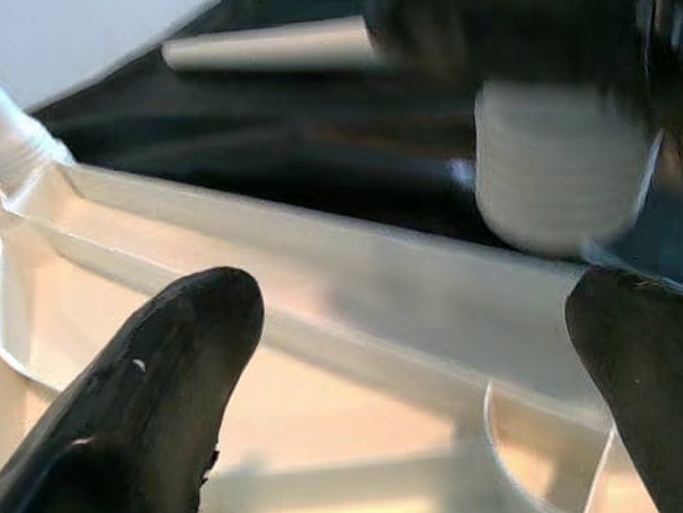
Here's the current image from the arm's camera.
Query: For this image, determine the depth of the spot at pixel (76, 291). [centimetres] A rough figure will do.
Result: 29
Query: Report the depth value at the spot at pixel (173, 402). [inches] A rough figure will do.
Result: 3
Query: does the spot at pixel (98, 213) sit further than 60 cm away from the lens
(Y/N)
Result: N
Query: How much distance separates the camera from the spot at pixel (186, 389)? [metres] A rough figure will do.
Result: 0.07
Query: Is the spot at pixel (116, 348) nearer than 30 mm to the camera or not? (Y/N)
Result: N
